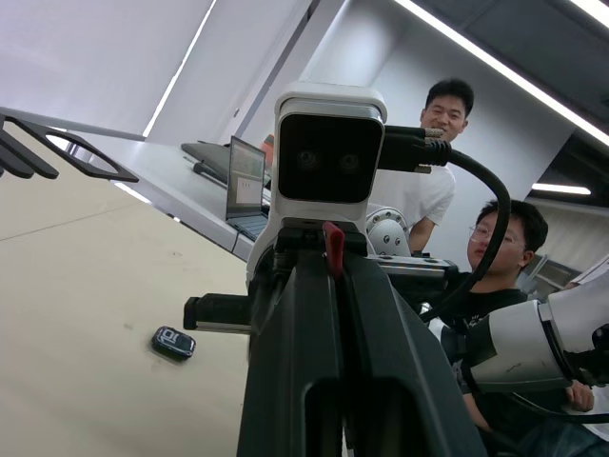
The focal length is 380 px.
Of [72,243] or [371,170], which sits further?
[72,243]

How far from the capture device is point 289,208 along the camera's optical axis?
0.542 ft

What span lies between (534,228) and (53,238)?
1.058m

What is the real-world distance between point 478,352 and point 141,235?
42.5 cm

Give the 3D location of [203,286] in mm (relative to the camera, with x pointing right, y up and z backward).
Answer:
(-126, -73, -479)

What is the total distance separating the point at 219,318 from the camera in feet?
0.539

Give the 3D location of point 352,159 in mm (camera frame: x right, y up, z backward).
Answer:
(21, 28, -153)

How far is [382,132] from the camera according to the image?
0.145m

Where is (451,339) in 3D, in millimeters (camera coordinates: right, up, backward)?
(132, -97, -326)

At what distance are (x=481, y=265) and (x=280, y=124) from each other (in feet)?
0.378

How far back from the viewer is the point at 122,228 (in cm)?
48.8

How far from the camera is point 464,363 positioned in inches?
12.29

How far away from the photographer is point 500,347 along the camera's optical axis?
0.293 meters

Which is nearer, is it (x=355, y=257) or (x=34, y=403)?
(x=355, y=257)

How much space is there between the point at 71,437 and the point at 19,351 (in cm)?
7.1

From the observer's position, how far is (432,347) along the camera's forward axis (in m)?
0.065

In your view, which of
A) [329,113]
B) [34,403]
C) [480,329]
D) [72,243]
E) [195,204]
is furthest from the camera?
[195,204]

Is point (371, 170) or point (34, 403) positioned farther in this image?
point (34, 403)

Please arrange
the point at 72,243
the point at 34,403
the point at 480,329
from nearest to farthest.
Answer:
the point at 34,403 < the point at 480,329 < the point at 72,243

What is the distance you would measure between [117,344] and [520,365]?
12.50 inches

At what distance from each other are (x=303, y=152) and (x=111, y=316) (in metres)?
0.264

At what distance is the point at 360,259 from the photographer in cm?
8.5

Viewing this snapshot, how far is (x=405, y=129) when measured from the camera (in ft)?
0.523
